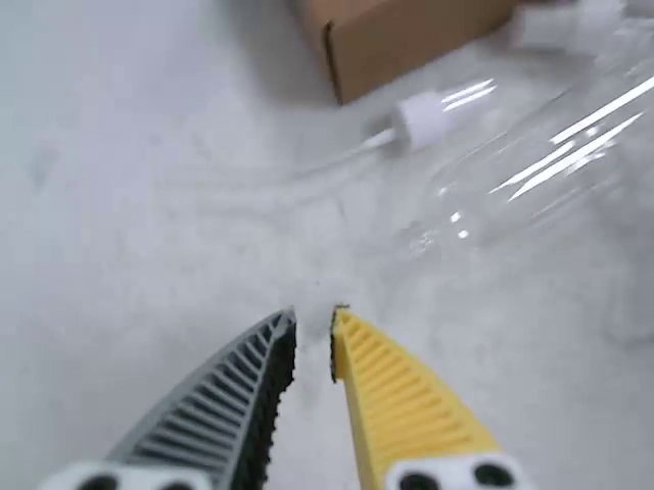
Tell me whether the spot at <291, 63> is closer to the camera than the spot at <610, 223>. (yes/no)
no
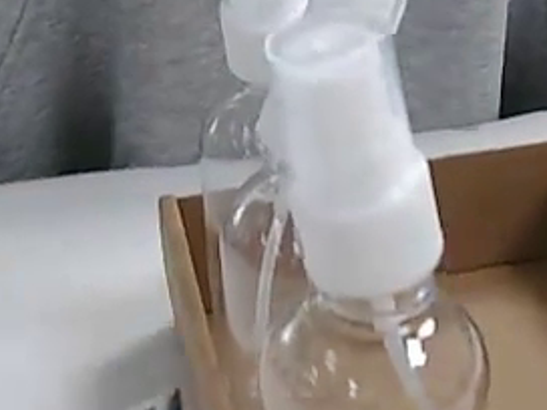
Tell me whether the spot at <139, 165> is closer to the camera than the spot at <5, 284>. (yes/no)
no
